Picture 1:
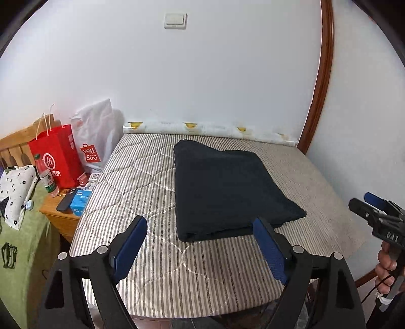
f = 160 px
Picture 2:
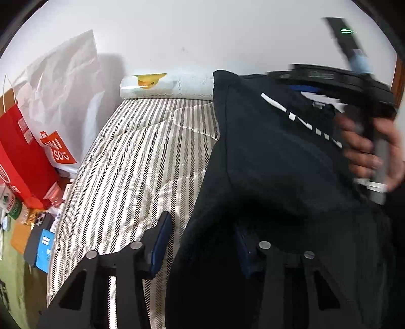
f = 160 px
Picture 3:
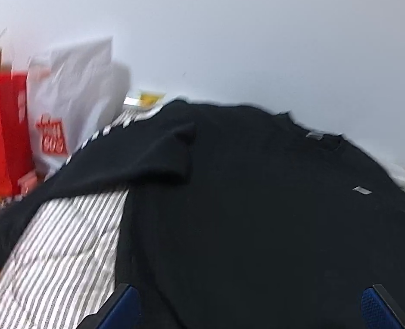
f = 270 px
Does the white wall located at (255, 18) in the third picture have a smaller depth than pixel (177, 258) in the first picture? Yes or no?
No.
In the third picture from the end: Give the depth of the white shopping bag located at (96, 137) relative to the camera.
Approximately 21.3 in.
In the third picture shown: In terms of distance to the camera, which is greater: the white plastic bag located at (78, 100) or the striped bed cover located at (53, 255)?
The white plastic bag.
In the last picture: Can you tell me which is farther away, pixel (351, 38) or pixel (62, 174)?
Pixel (351, 38).
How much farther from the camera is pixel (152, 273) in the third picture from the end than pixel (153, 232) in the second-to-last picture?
5.4 in.
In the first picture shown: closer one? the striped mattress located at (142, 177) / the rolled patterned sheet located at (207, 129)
The striped mattress.
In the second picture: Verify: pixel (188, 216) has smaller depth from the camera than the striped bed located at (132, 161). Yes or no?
Yes.
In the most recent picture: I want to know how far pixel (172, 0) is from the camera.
Approximately 21.0 in.
